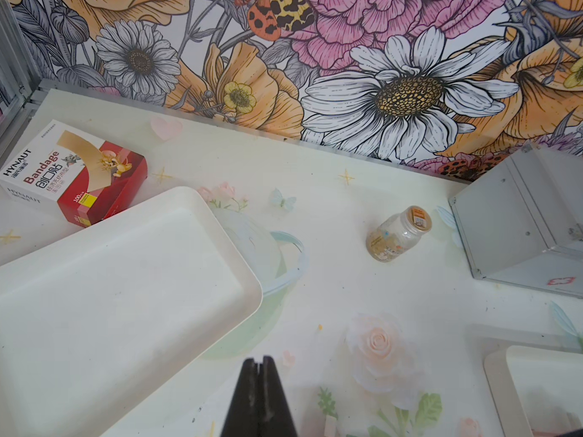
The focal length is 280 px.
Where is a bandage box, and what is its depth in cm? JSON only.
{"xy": [71, 174], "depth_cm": 35.3}
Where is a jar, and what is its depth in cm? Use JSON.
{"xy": [403, 229], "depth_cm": 40.4}
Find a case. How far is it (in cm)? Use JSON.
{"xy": [565, 224], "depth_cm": 37.9}
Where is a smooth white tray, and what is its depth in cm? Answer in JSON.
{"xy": [543, 383], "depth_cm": 42.8}
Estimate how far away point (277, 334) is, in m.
0.37
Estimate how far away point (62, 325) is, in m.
0.31
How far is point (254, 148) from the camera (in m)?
0.52
